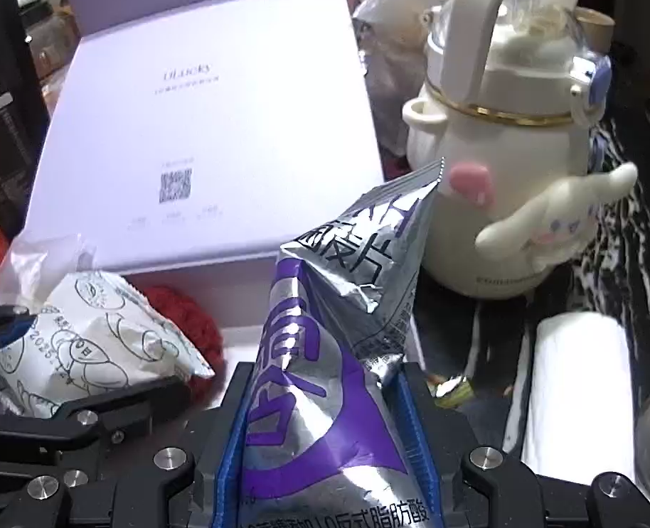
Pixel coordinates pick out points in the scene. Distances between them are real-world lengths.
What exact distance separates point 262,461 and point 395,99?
0.31m

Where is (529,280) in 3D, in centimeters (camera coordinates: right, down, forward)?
(11.2, 0.9, 22.1)

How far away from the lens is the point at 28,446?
98 millimetres

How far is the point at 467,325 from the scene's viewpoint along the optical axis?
0.777ft

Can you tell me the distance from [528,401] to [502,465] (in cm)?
14.8

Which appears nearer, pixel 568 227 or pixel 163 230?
pixel 568 227

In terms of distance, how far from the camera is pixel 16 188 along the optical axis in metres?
0.30

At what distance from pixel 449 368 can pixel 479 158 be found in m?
0.11

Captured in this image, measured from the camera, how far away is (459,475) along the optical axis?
0.07 meters

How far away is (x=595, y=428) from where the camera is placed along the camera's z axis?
0.16 metres

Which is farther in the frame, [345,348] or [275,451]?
[345,348]

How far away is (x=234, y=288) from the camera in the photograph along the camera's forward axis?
22.6cm

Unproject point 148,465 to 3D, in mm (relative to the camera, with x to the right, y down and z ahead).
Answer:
(-34, 39, 74)

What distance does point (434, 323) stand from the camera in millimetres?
240

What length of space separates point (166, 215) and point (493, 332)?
190 millimetres

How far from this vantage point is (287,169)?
0.741ft

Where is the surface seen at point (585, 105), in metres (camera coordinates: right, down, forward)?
(0.108, -0.065, 0.150)

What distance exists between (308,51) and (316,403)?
0.24 meters

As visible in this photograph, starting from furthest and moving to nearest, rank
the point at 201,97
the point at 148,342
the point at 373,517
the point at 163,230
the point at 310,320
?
the point at 201,97 > the point at 163,230 > the point at 148,342 > the point at 310,320 > the point at 373,517

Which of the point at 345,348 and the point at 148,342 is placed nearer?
the point at 345,348

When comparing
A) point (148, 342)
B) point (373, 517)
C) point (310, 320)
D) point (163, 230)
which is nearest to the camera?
point (373, 517)

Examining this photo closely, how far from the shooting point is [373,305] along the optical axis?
0.11 meters

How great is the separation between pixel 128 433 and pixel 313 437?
0.08m
